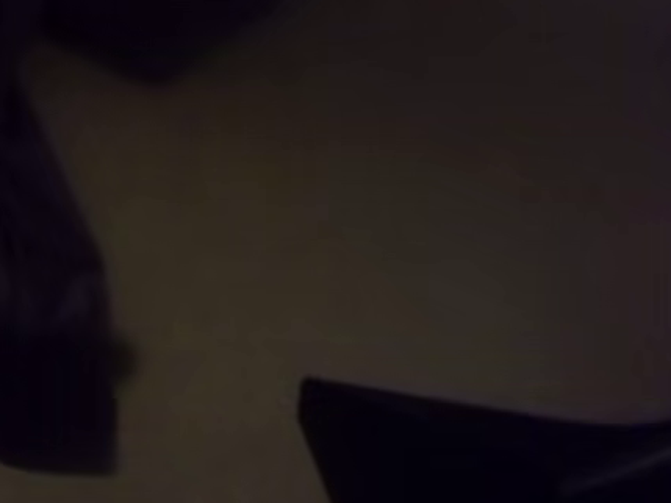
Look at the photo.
The image puts the point at (421, 131) at a depth of 16.9 centimeters.
The distance separating the point at (104, 57) and the point at (421, 131) is roughly 9.8 centimeters.
The scene depth at the point at (573, 299) is 19.5 centimeters.
